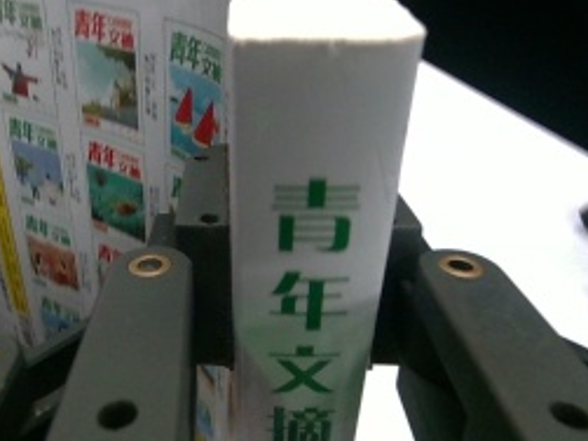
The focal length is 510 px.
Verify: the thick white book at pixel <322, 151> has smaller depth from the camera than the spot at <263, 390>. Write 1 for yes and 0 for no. 1
